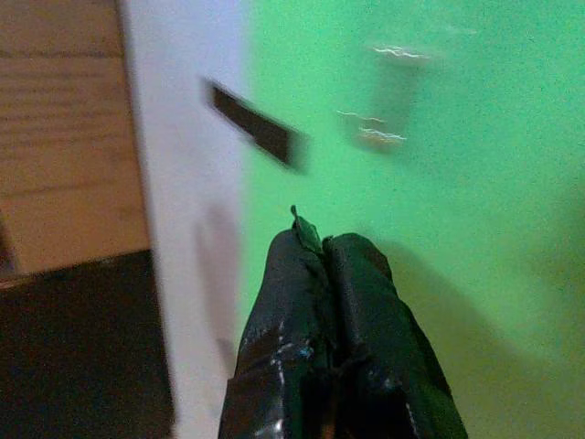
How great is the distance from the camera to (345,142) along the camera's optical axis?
11.8cm

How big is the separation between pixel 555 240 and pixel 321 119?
0.260 feet

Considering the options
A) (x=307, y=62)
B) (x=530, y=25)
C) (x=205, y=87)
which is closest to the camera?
(x=530, y=25)

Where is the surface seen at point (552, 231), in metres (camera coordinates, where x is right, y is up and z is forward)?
(0.051, -0.003, 0.072)

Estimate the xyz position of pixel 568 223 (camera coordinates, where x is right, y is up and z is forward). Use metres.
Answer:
(0.052, -0.002, 0.070)

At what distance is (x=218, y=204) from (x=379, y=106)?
6.76 inches

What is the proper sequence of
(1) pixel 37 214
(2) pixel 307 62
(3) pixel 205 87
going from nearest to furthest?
(2) pixel 307 62 < (3) pixel 205 87 < (1) pixel 37 214

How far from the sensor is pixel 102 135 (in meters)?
0.439

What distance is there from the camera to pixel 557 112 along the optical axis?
6.8cm

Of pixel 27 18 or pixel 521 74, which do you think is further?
pixel 27 18

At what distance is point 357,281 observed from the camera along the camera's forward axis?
0.076m

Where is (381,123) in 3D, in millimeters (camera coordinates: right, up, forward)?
(24, 26, 103)

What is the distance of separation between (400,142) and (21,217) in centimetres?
49.3

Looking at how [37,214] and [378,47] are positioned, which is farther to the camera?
[37,214]

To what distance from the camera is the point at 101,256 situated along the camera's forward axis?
0.511 metres

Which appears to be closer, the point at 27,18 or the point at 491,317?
the point at 491,317

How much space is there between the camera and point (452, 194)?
0.289ft

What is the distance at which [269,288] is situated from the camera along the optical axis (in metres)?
0.070

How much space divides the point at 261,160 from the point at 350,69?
7.9 cm

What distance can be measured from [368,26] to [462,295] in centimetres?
7.5

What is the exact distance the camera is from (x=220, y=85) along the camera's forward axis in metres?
0.206

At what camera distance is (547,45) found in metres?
0.067
